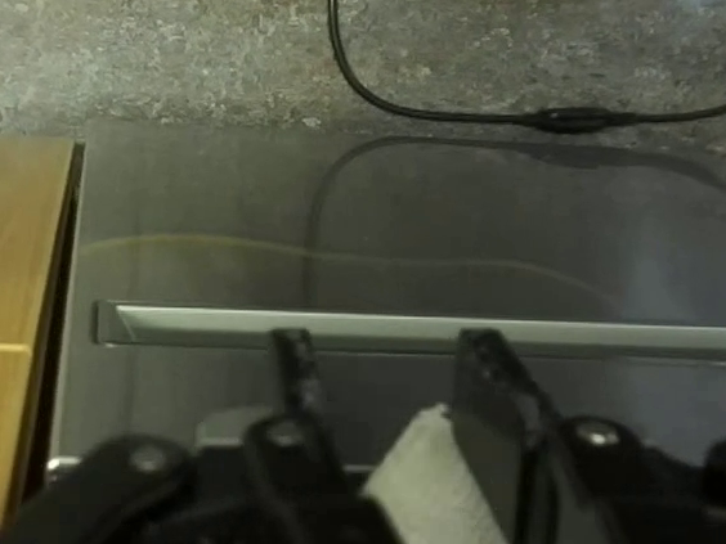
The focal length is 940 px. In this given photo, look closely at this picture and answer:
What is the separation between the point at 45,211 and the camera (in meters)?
0.501

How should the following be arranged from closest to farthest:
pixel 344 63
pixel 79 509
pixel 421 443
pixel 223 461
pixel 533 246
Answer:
pixel 79 509 < pixel 223 461 < pixel 421 443 < pixel 533 246 < pixel 344 63

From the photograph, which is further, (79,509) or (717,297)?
(717,297)

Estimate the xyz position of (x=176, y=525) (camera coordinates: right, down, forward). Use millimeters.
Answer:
(-23, 31, 114)

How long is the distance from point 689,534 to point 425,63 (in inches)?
35.90

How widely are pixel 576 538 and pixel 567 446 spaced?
1.5 cm

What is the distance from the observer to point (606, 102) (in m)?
1.048

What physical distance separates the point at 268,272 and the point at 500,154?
491mm

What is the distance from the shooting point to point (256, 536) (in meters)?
0.115

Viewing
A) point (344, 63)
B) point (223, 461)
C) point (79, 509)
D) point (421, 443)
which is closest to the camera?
point (79, 509)

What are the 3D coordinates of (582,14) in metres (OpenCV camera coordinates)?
(0.219, -0.264, 1.016)

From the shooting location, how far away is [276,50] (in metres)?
0.944

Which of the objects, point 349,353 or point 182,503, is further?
point 349,353

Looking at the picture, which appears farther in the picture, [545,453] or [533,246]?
[533,246]

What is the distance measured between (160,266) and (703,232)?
32.4 cm

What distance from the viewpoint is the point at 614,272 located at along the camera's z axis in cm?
41.3

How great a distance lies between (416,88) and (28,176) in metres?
0.488

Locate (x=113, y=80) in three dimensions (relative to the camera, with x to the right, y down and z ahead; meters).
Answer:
(-0.246, -0.191, 0.911)

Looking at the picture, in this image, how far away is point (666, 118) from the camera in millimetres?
1069

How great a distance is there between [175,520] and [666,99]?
1032 millimetres

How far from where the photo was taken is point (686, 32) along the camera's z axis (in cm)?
105.3

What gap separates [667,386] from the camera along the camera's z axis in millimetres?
285

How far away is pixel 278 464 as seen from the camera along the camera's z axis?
119 millimetres
